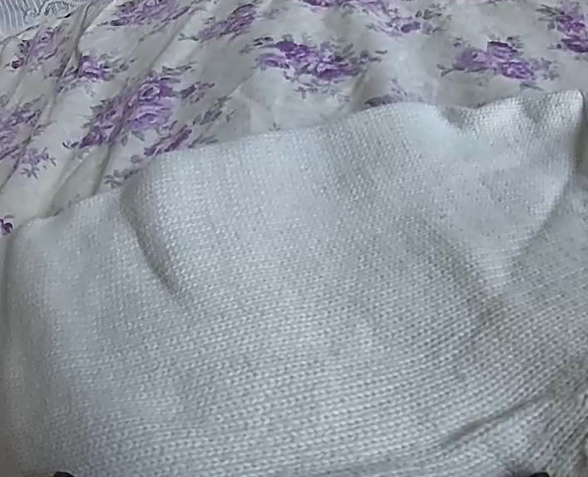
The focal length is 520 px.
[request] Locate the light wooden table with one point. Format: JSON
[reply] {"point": null}
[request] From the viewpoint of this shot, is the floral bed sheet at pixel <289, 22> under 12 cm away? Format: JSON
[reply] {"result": false}
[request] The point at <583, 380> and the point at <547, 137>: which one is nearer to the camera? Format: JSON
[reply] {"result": "point at <583, 380>"}
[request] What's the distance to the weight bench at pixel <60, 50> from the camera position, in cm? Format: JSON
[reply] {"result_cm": null}
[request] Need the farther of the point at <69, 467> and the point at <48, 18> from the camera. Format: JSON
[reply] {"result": "point at <48, 18>"}
